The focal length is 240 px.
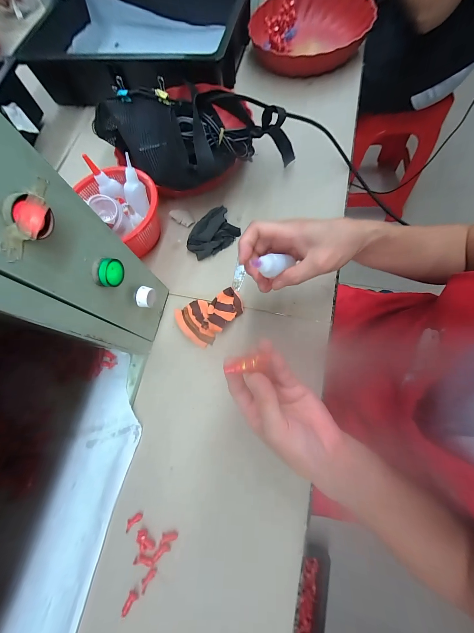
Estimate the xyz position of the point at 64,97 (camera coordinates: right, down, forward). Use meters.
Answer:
(-0.393, -0.498, 0.553)

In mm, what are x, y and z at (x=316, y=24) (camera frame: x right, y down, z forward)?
(176, -649, 541)

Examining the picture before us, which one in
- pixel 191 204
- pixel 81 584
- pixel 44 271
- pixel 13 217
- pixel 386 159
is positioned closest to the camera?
pixel 13 217

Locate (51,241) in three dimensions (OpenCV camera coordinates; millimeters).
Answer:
(-141, -57, 185)

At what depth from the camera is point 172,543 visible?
27.8 centimetres

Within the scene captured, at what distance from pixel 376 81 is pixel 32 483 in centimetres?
109.3

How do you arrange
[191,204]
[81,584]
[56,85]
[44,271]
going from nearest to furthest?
[44,271], [81,584], [191,204], [56,85]

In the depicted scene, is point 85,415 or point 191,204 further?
point 191,204

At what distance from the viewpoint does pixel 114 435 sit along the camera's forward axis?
313 millimetres

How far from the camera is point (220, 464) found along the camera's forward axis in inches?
12.07

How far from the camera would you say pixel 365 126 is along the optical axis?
0.80 m

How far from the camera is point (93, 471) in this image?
0.985 feet

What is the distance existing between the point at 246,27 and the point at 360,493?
816mm

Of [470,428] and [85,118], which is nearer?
[470,428]

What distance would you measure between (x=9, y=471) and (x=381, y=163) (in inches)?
69.76

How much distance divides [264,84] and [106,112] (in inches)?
13.21

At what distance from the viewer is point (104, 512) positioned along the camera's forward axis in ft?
0.96

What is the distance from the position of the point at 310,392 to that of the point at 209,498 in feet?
0.62

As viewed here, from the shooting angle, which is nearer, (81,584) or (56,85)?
(81,584)

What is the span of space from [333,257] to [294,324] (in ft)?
0.43

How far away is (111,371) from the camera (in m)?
0.34

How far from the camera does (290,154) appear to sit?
416mm

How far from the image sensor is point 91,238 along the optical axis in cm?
22.4
